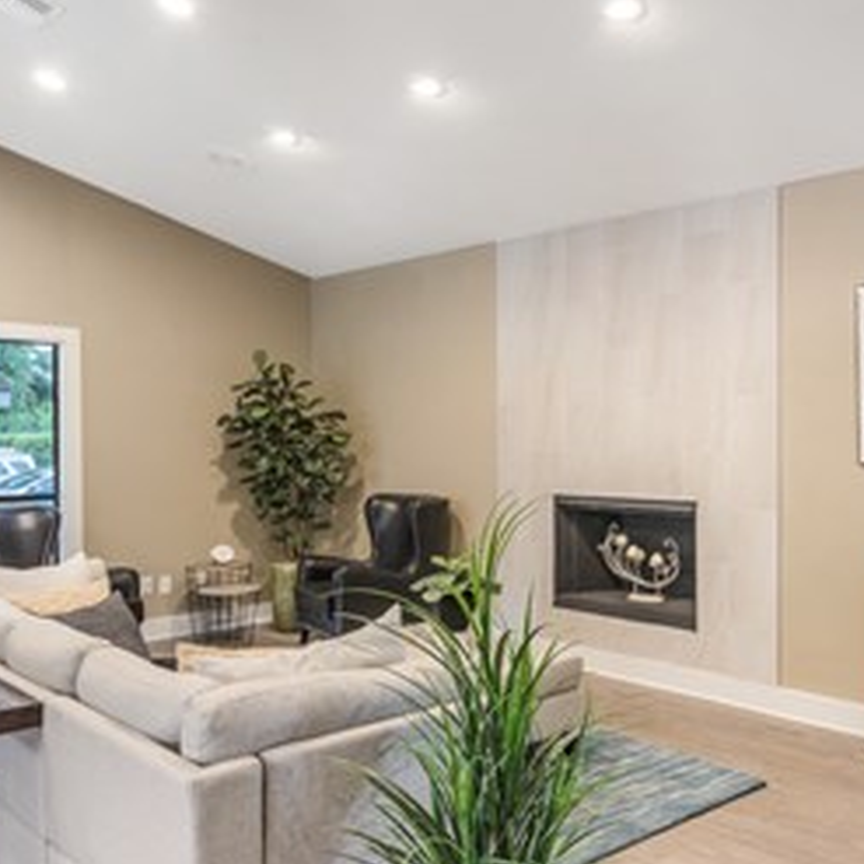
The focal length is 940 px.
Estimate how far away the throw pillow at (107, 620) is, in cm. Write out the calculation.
Edges: (54, 615), (149, 655)
True size ≈ 39.8 cm
Size in pixels = √((149 − 54)² + (655 − 615)²) = 103 px
Distance from the camera = focal length × true size ÷ size in pixels = 940 × 39.8 ÷ 103 = 363.2 cm
